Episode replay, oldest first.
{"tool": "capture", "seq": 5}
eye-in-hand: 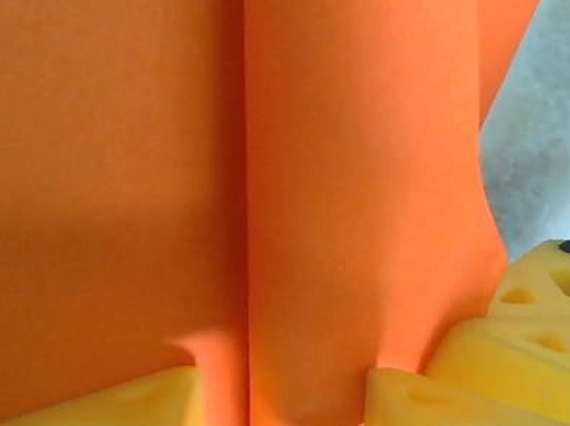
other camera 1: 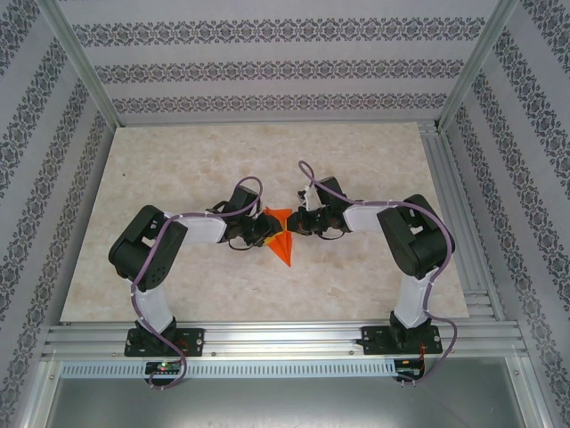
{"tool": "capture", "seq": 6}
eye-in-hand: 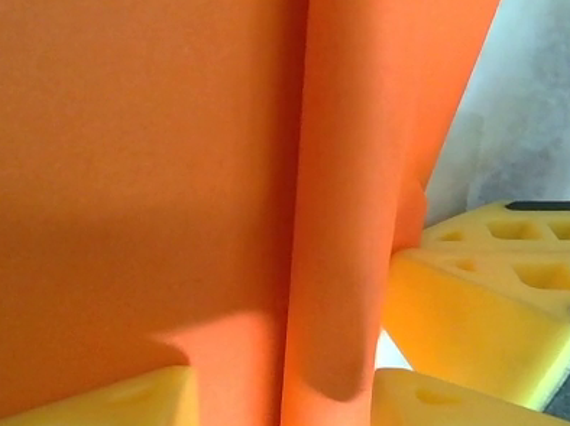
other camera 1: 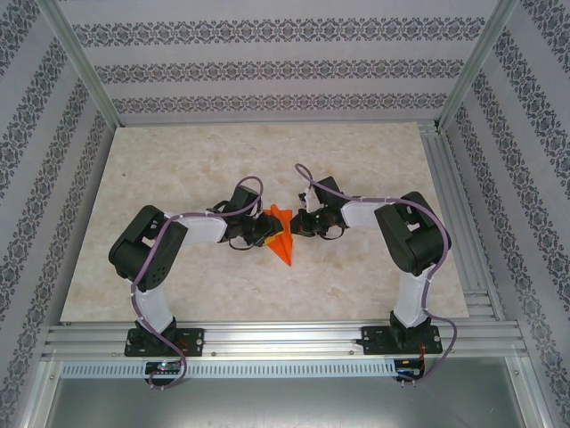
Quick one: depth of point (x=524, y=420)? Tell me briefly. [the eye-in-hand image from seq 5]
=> The distance between the lens and point (x=524, y=420) is 2.9 in.
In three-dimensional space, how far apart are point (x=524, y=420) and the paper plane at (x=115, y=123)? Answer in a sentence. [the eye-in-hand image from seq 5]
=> The estimated distance from the paper plane at (x=115, y=123) to point (x=524, y=420) is 2.5 in.
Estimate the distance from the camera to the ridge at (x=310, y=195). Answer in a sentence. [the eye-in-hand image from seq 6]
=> The ridge at (x=310, y=195) appears at a camera distance of 3.4 in.
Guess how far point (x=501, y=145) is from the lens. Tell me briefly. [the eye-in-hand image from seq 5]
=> The distance from the camera to point (x=501, y=145) is 5.5 in.
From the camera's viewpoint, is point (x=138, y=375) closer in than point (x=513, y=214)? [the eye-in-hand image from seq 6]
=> Yes.
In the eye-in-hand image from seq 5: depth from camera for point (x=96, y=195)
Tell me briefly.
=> Looking through the camera, point (x=96, y=195) is about 2.7 in away.
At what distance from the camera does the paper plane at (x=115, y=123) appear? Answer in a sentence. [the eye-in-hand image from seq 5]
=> The picture puts the paper plane at (x=115, y=123) at a depth of 2.6 in.
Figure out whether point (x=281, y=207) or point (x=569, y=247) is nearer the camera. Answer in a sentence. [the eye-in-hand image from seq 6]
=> Checking point (x=569, y=247) against point (x=281, y=207), the one with less depth is point (x=281, y=207).
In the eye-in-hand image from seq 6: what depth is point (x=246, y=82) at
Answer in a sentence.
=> From where the picture was taken, point (x=246, y=82) is about 3.1 in away.
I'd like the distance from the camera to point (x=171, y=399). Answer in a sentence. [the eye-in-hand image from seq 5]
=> Relative to the camera, point (x=171, y=399) sits at a depth of 3.1 in.
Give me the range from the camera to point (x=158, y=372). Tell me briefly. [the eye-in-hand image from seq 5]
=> The scene depth at point (x=158, y=372) is 3.4 in.
